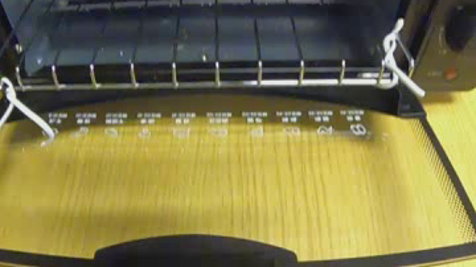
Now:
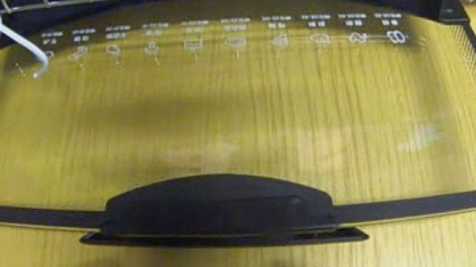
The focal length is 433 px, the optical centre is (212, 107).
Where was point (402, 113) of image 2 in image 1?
[362, 195]
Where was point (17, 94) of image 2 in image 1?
[21, 165]
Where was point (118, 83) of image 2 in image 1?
[112, 162]
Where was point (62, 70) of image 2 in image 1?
[64, 147]
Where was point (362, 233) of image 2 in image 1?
out of view
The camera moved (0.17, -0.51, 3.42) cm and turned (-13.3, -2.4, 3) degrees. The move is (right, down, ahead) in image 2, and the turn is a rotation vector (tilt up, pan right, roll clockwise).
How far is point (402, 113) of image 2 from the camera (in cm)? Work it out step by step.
In image 1: (362, 195)
Lens distortion: too large to triangulate
Estimated depth ≈ 21.4 cm
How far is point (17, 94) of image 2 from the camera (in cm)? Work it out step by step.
In image 1: (21, 165)
Lens distortion: too large to triangulate
Estimated depth ≈ 24.3 cm
